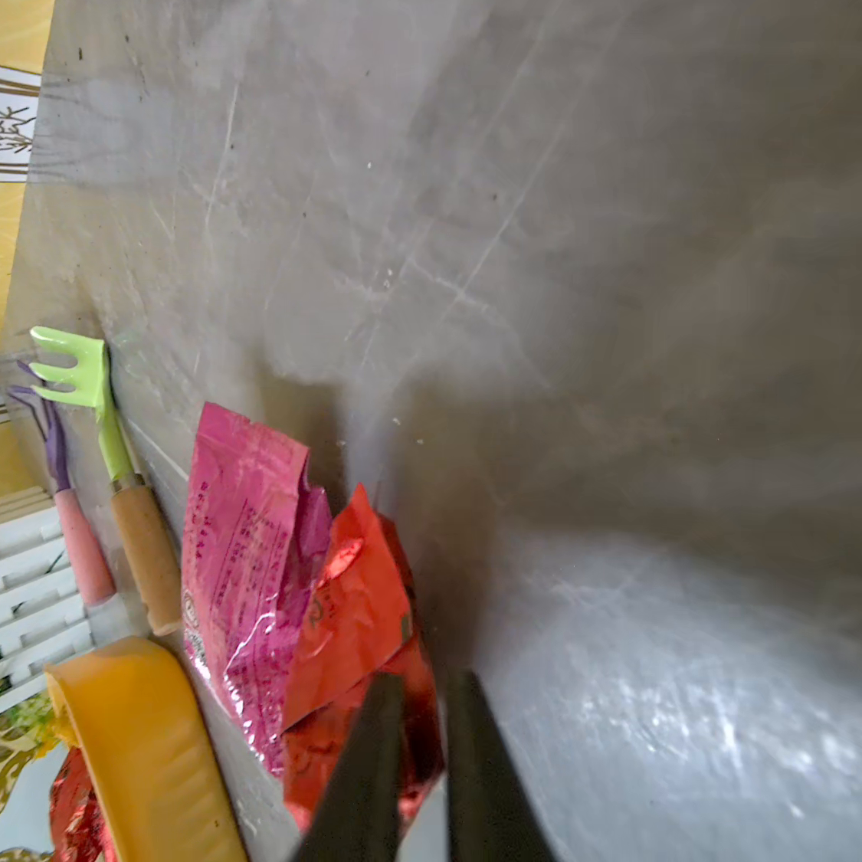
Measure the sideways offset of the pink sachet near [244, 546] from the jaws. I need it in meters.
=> Left by 0.052 m
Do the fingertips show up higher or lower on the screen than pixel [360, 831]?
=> Higher
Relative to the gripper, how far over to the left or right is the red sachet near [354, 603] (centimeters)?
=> Left by 1.3 cm
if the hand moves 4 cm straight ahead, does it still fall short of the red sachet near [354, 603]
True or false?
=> False
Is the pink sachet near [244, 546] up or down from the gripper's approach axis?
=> Down
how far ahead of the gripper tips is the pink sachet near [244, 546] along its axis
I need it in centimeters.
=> 6.2 cm
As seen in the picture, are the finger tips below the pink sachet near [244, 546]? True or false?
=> True
